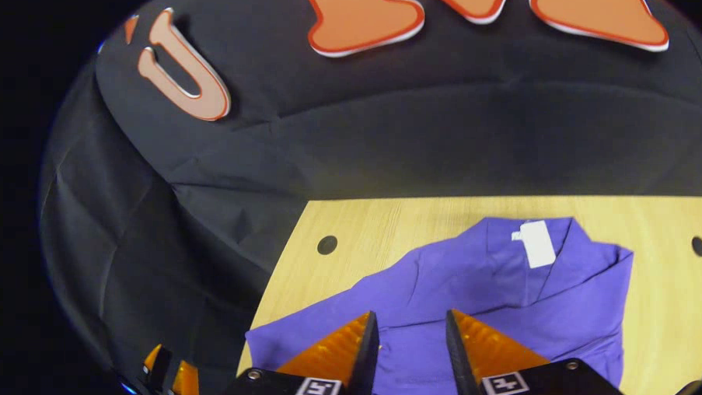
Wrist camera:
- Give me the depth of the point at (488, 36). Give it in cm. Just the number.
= 15
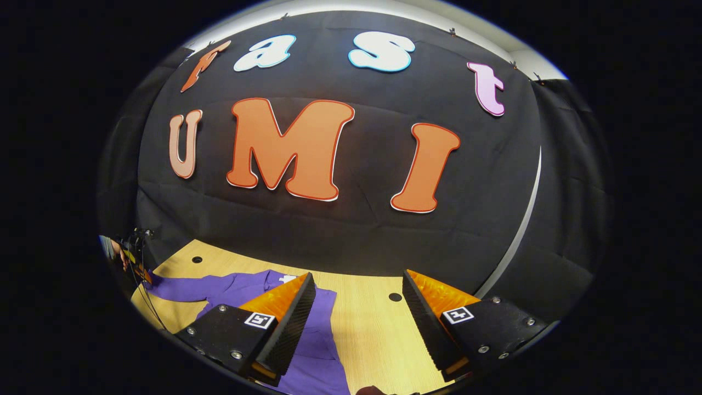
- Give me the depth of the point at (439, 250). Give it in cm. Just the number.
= 63
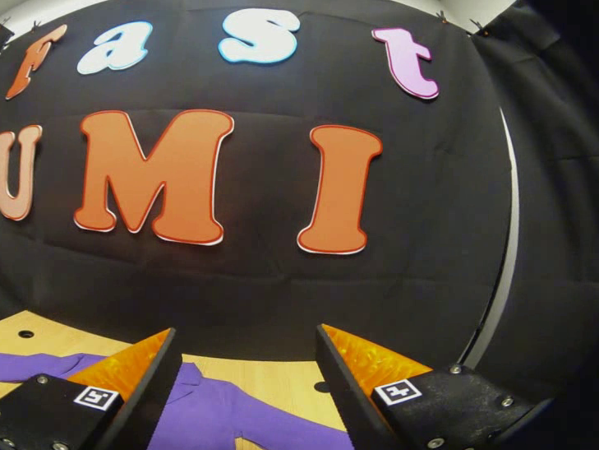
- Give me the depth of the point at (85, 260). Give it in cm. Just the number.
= 49
